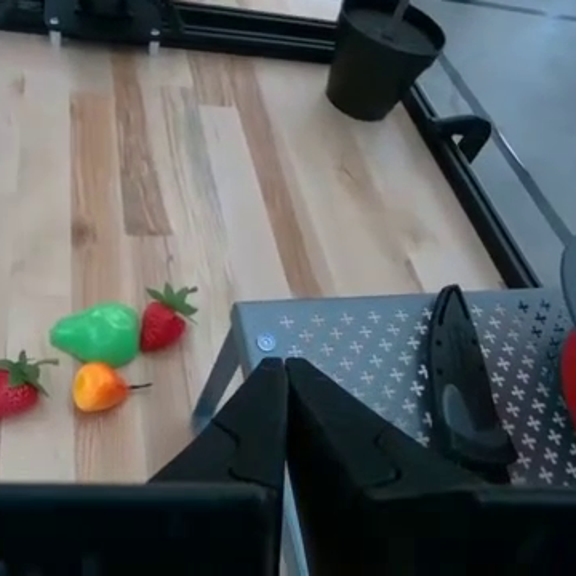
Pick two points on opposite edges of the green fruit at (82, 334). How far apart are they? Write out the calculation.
Physical size ≈ 6.1 cm
Edges: (50, 334), (138, 334)
Size in pixels = 138 - 50 = 88 px
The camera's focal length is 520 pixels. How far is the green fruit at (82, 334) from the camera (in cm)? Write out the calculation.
Depth = focal length · physical size / size in pixels = 520 · 6.1 / 88 = 36.0 cm
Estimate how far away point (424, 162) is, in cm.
59.3
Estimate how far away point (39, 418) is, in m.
0.33
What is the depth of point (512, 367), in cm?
26.6
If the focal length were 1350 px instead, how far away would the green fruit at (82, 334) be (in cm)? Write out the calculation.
Depth = focal length · physical size / size in pixels = 1350 · 6.1 / 88 = 93.6 cm
